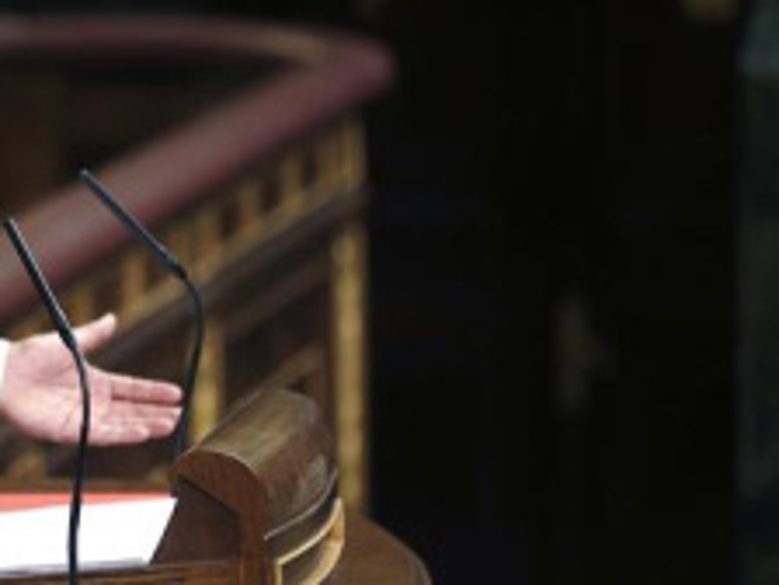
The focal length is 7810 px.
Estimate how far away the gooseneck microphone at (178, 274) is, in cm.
556.8
